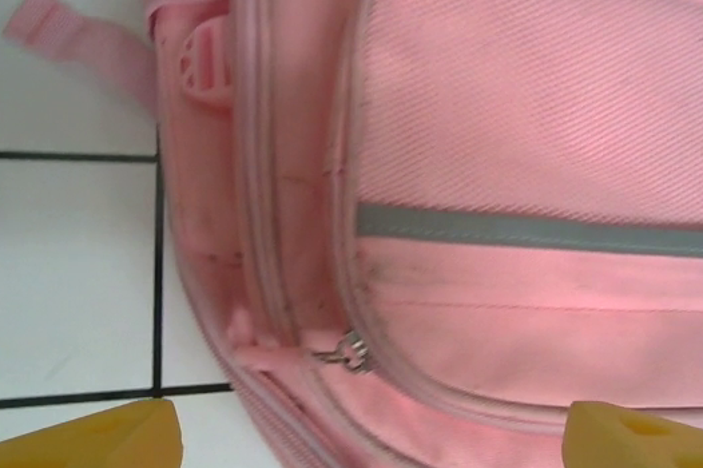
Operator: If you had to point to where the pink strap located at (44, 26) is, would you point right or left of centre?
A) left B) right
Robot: A) left
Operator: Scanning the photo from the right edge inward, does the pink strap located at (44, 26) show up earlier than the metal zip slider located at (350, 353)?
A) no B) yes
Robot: A) no
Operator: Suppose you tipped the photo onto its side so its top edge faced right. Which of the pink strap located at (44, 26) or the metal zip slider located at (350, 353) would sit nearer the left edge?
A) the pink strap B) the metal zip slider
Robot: B) the metal zip slider
